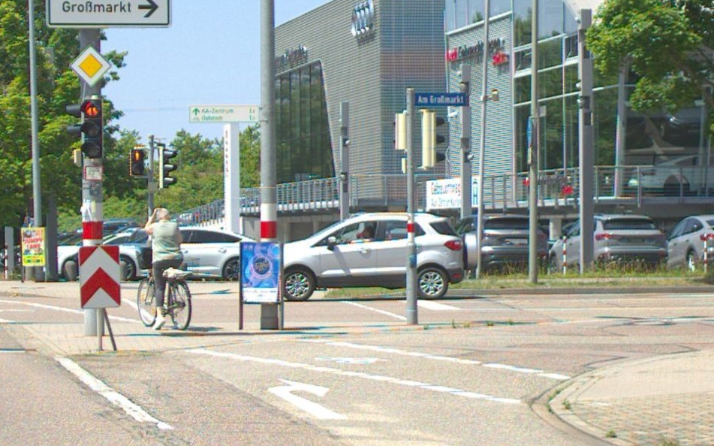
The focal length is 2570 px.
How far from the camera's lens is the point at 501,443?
1956 centimetres

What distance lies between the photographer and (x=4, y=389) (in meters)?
23.9

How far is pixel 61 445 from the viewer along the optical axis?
59.2 feet

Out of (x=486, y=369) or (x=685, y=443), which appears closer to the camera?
(x=685, y=443)

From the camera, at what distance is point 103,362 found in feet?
91.4

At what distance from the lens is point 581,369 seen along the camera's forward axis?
1124 inches

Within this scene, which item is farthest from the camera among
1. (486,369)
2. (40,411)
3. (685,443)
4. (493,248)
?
(493,248)

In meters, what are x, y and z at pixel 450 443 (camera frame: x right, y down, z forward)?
(0.71, 1.64, 19.29)

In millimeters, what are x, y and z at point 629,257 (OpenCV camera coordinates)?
(5949, 768, 56466)

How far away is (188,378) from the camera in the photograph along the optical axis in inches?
1012

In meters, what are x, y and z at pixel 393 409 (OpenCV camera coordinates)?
(0.32, 1.61, 22.36)

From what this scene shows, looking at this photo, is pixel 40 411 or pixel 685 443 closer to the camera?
pixel 685 443

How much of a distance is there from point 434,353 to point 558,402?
6.60 m

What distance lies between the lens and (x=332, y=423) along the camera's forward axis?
20961 mm

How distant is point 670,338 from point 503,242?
15.5m

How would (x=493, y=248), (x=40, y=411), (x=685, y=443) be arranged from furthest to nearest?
(x=493, y=248)
(x=40, y=411)
(x=685, y=443)

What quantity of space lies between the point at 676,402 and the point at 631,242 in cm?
3535

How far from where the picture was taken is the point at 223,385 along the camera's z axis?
24.7 m

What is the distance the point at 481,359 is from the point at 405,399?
5.88m

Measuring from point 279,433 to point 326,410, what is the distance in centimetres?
277

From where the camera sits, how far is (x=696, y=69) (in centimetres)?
5358

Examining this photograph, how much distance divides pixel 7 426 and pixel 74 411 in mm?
1926

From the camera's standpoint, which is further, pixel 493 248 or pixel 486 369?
pixel 493 248
